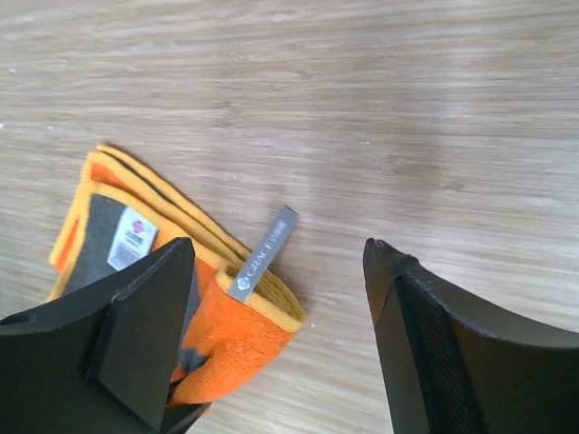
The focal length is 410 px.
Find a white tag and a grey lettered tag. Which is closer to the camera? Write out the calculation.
White tag: pixel (136, 233), depth ≈ 29.3 cm
Grey lettered tag: pixel (248, 277), depth ≈ 24.7 cm
Compare the depths: 24.7 < 29.3
Answer: grey lettered tag
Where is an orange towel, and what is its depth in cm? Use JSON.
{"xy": [234, 336], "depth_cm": 26.2}
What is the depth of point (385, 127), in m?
0.222
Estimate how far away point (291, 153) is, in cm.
24.8
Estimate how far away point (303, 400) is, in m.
0.278
